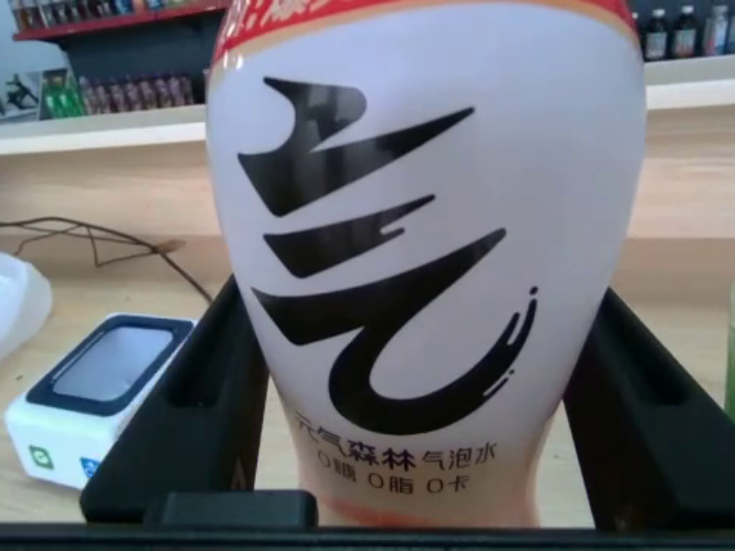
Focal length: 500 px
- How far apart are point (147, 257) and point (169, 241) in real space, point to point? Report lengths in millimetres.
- 57 mm.
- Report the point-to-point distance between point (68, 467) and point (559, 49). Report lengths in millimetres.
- 370 mm.
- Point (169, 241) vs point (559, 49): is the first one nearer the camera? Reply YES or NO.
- NO.
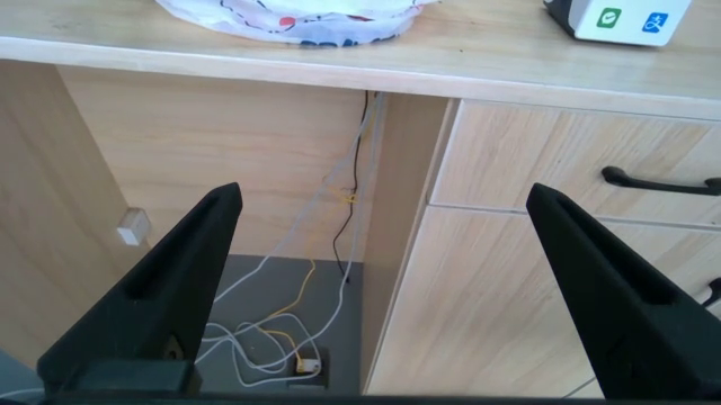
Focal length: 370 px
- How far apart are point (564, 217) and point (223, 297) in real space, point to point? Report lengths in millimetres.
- 1233 mm.
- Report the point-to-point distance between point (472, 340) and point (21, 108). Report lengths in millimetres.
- 998 mm.
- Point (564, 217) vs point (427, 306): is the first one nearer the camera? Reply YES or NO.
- YES.
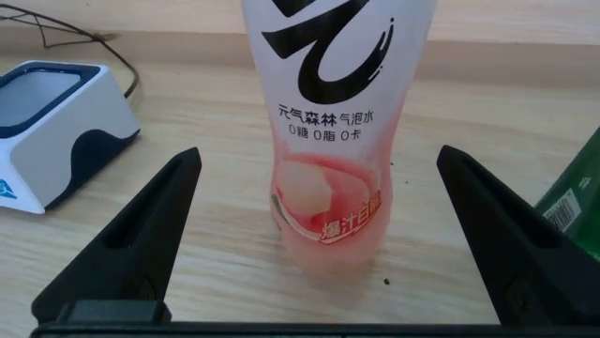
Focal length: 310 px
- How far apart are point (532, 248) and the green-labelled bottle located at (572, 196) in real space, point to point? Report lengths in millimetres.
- 82 mm.
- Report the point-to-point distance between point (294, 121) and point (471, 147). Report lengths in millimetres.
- 215 mm.
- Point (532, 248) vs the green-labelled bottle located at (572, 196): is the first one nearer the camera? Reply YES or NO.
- YES.
